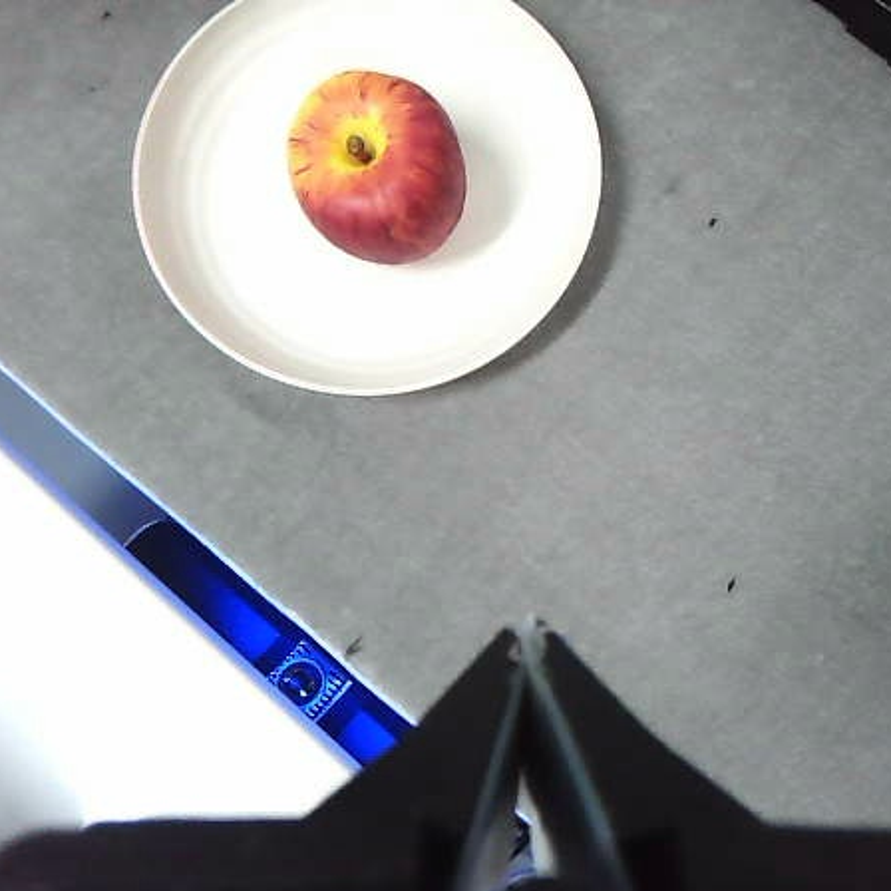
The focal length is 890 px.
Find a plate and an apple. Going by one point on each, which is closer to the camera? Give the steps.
Plate: at (325, 319), depth ~ 39.5 cm
Apple: at (372, 144), depth ~ 34.9 cm
Compare the depths: 34.9 < 39.5
Closer: apple
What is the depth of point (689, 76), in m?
0.422
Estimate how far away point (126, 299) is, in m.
0.400
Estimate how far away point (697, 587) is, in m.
0.383
